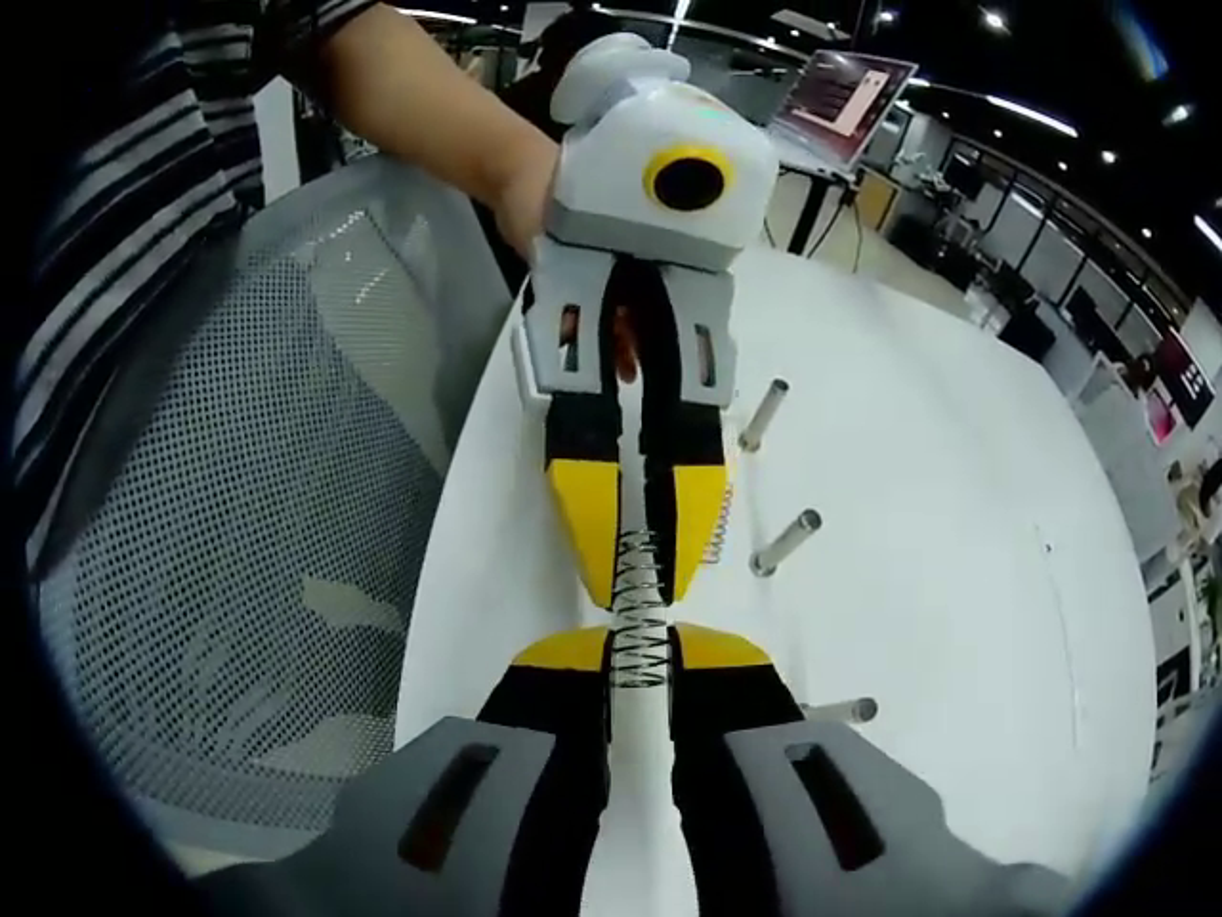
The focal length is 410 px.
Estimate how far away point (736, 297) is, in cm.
40.8
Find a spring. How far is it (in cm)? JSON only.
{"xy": [642, 644], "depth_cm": 11.9}
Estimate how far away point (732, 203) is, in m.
0.111
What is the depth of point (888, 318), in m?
0.474
